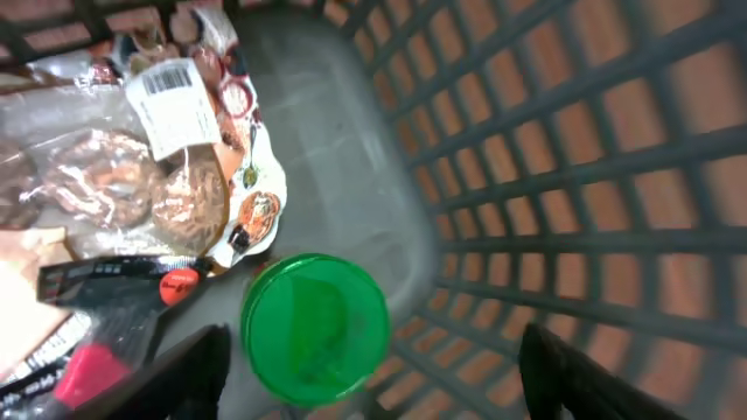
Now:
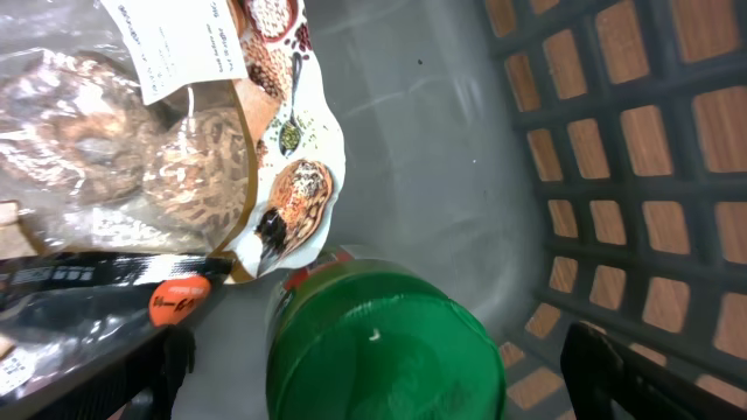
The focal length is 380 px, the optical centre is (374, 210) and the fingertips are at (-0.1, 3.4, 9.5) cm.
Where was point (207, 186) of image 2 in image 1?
[196, 209]
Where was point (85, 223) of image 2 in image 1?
[112, 238]
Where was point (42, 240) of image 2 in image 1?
[80, 253]
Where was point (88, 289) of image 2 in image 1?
[118, 278]
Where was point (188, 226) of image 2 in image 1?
[183, 238]
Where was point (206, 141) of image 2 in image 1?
[196, 181]
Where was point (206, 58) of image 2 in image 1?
[194, 130]
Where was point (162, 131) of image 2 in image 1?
[164, 176]
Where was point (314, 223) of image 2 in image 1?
[267, 228]
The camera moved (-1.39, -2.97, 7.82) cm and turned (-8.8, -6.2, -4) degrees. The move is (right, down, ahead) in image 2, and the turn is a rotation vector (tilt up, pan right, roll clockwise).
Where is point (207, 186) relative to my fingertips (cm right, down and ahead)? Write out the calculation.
Match in image 1: (196, 209)
Lens distortion: small
Corrected for the turn = (196, 209) rotated by (8.8, 6.2, 4) degrees = (244, 141)
Parallax in y = 141 - 186 = -45 px
Pixels from centre = 141 - 210 = -69 px
Depth = (focal length × move down - pixels from centre × move ahead) / parallax = (380 × (-2.97) - (-69) × 7.82) / (-45) = (-1128.6 - (-539.58)) / (-45) = -589.02 / (-45) = 13.1 cm
Right of the camera = (x - centre x) × depth / focal length = (207 - 374) × 13.1 / 380 = -5.8 cm
Down from the camera = (y - centre y) × depth / focal length = (186 - 210) × 13.1 / 380 = -0.8 cm
Offset = (right, down, depth) - fingertips = (-5.8, -0.8, 13.1) - (-0.1, 3.4, 9.5) = (-5.7, -4.2, 3.6) cm
Between the fingers? no
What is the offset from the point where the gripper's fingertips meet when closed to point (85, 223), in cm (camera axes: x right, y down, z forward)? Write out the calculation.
Match in image 1: (112, 238)
Lens distortion: small
Corrected for the turn = (112, 238) rotated by (8.8, 6.2, 4) degrees = (169, 164)
Parallax in x = 169 - 85 = 84 px
Pixels from centre = 169 - 374 = -205 px
Depth = (focal length × move right - pixels from centre × move ahead) / parallax = (380 × (-1.39) - (-205) × 7.82) / 84 = (-528.2 - (-1603.1)) / 84 = 1074.9 / 84 = 12.8 cm
Right of the camera = (x - centre x) × depth / focal length = (85 - 374) × 12.8 / 380 = -9.7 cm
Down from the camera = (y - centre y) × depth / focal length = (223 - 210) × 12.8 / 380 = 0.4 cm
Offset = (right, down, depth) - fingertips = (-9.7, 0.4, 12.8) - (-0.1, 3.4, 9.5) = (-9.6, -3.0, 3.3) cm
Between the fingers? no
